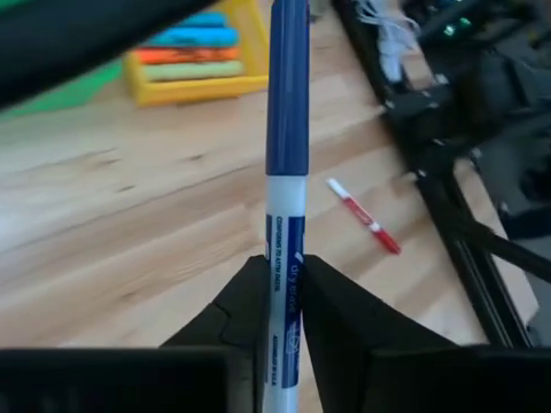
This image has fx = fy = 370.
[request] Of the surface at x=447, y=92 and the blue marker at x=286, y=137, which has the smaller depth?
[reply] blue marker at x=286, y=137
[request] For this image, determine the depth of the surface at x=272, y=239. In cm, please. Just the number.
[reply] 10.2
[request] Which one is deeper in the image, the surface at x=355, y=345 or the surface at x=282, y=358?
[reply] surface at x=282, y=358
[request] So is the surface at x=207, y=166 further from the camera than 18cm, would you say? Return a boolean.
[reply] True
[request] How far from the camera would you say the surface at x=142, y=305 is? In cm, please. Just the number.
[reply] 29.6
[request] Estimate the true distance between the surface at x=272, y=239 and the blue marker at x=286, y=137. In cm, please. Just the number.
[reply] 2.8
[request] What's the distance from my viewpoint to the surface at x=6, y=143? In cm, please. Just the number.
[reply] 26.9
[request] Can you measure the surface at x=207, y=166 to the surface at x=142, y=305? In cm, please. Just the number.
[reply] 14.5
